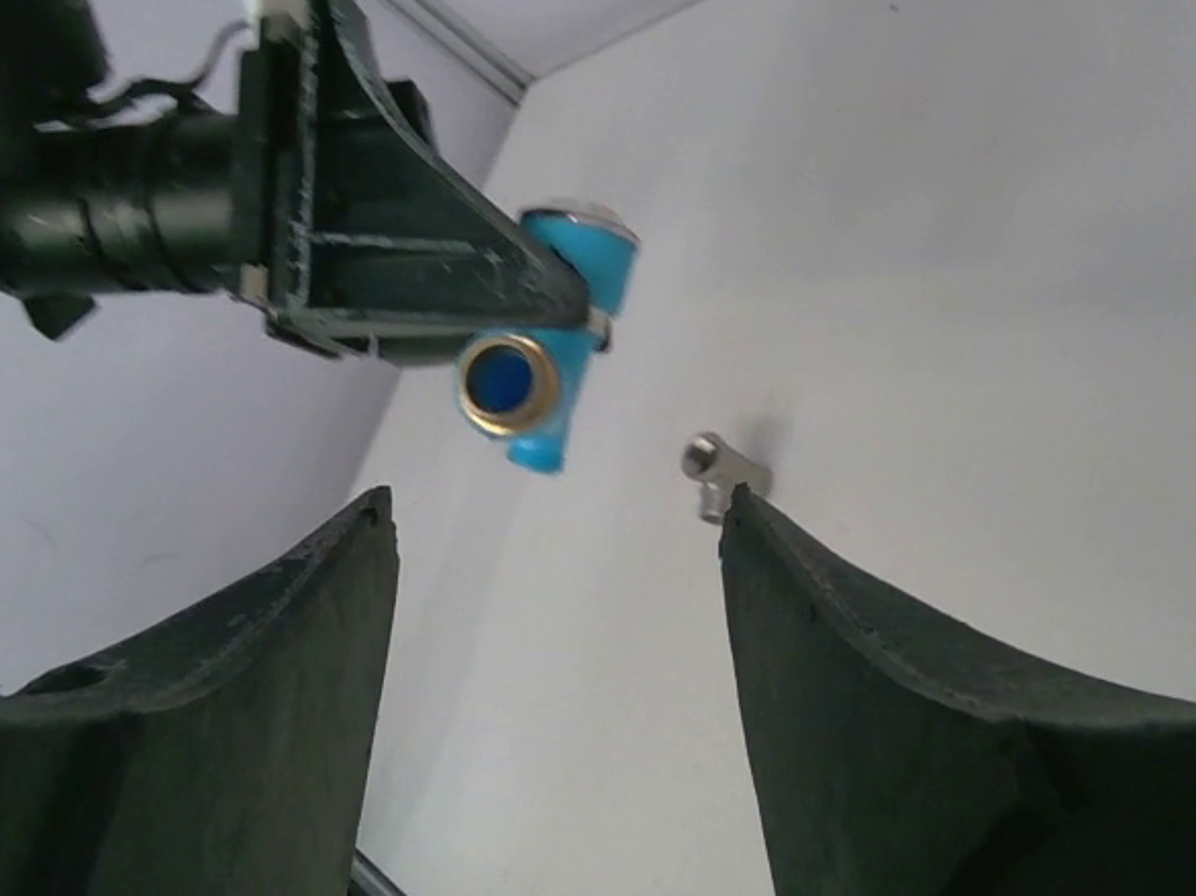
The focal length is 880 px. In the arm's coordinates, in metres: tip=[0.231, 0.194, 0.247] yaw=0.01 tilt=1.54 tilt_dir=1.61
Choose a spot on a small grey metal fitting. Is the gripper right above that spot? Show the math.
Small grey metal fitting: at (717, 466)
Spot straight below the gripper: (1107, 766)
Gap right in the picture ≈ -0.116 m
Gap up in the picture ≈ 0.155 m
Picture right, in the arm's axes = (cos(yaw), sin(yaw)) = (cos(0.01), sin(0.01)) = (1.000, 0.010)
Picture up, in the arm's axes = (-sin(yaw), cos(yaw)) = (-0.010, 1.000)
Move = gap right × picture right + gap up × picture up = -0.116 × (1.000, 0.010) + 0.155 × (-0.010, 1.000) = (-0.118, 0.154) m
New position = tip + move = (0.231, 0.194) + (-0.118, 0.154) = (0.113, 0.348) m
Length of the move = √((-0.118)² + 0.154²) = 0.194 m
Lined up (within 0.02 m)? 0.194 ≥ 0.02, so no
